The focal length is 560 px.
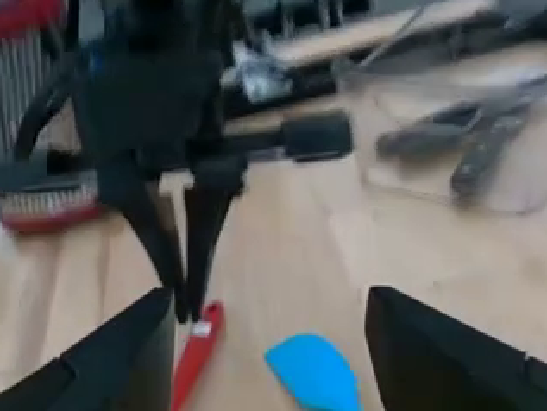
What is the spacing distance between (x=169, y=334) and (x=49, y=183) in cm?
21.1

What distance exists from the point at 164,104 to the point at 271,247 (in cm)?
23.4

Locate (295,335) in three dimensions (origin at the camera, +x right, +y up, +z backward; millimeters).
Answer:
(14, -86, -371)

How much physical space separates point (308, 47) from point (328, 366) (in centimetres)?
51.7

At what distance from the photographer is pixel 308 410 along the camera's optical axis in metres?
0.327

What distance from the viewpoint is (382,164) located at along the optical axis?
20.02 inches

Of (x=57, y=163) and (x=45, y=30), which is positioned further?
(x=45, y=30)

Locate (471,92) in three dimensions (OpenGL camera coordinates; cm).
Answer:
(19.3, 11.1, -57.5)

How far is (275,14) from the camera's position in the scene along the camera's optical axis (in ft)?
7.915

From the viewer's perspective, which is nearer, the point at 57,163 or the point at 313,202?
the point at 57,163

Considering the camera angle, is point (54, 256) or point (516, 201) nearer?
point (516, 201)

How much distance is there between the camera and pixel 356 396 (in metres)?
0.323

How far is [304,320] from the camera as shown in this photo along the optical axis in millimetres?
385

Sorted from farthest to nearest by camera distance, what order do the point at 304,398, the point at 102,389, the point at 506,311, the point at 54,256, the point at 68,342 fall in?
the point at 54,256, the point at 68,342, the point at 506,311, the point at 304,398, the point at 102,389

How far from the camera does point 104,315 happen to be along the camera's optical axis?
42.4cm

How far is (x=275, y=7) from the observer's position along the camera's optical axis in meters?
2.384

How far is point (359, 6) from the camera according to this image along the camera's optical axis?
249.7 centimetres

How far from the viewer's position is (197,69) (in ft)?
0.749

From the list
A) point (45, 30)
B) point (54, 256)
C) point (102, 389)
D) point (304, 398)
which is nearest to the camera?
point (102, 389)

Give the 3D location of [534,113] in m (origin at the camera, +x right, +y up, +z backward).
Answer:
(0.229, 0.082, -0.522)

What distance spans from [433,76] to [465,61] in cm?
4.6

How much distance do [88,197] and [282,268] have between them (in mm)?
212

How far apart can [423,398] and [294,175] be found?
450 mm
